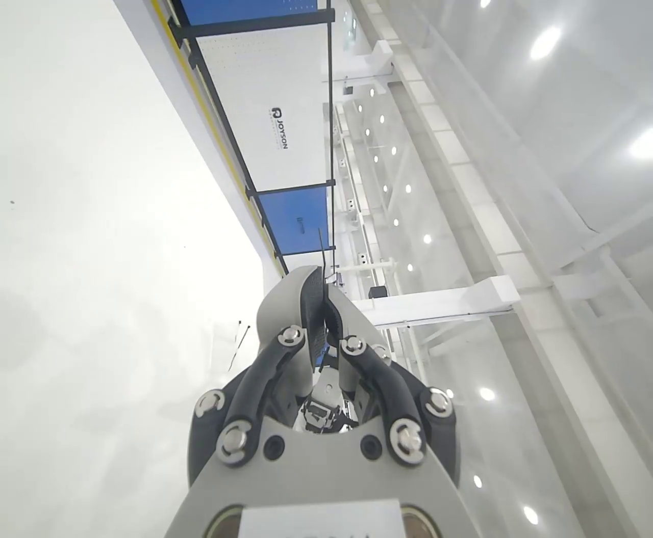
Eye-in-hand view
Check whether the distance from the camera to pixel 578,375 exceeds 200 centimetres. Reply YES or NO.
YES
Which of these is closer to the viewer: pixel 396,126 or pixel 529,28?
pixel 529,28
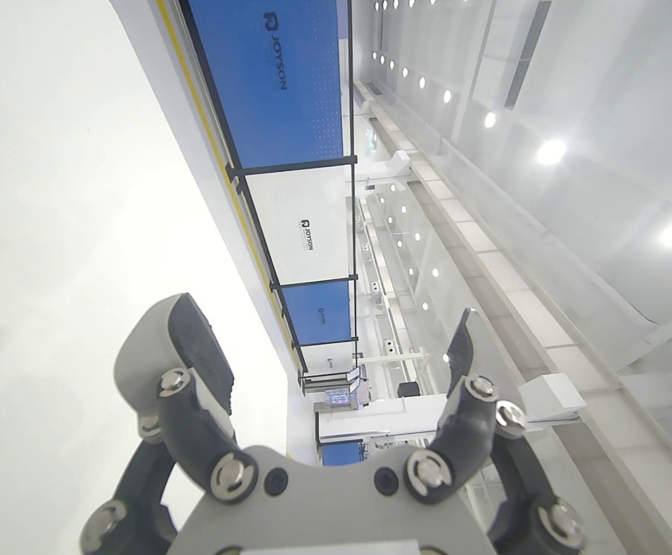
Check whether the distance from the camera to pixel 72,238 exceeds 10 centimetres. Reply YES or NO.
YES
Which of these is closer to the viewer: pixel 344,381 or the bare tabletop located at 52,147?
the bare tabletop located at 52,147
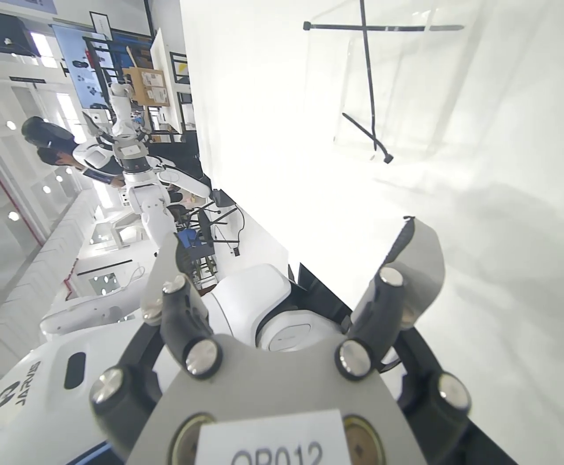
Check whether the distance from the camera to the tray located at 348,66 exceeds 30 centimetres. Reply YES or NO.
NO
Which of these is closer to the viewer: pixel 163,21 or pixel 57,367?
pixel 57,367
